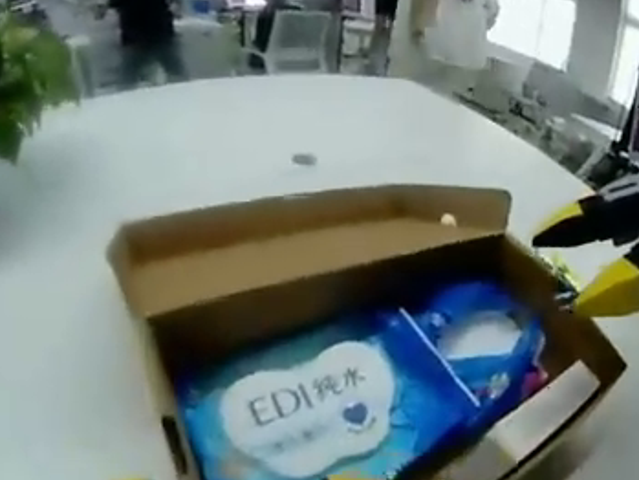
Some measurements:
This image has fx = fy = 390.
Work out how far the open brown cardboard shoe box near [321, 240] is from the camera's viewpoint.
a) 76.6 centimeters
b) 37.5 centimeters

b)

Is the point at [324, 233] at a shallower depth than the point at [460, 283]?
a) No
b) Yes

a)

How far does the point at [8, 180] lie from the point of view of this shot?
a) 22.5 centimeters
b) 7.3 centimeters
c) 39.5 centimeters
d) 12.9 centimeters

c)

